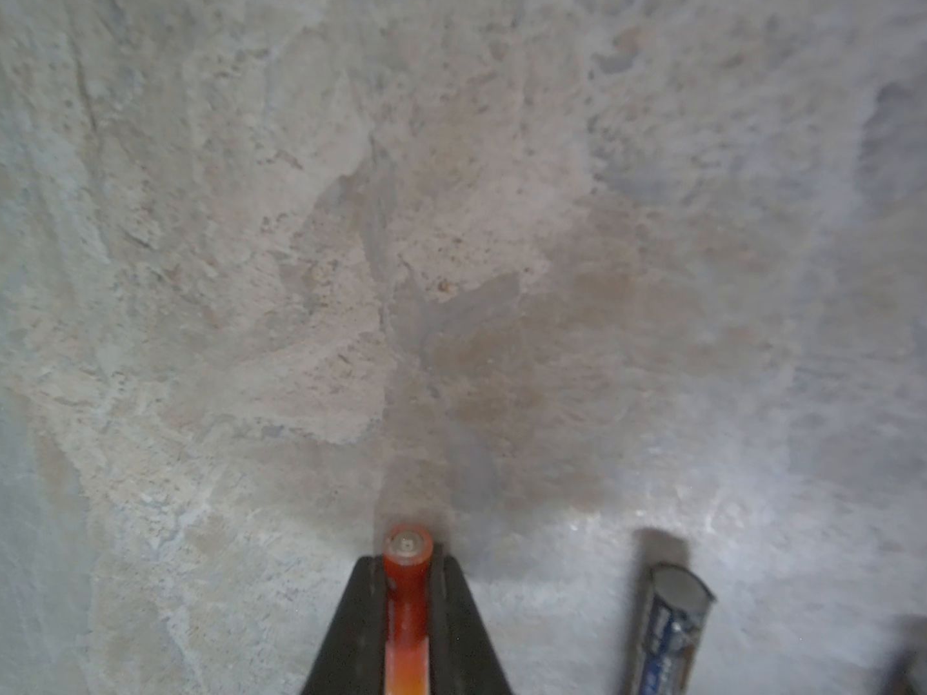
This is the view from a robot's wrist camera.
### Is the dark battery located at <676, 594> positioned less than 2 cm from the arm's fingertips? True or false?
false

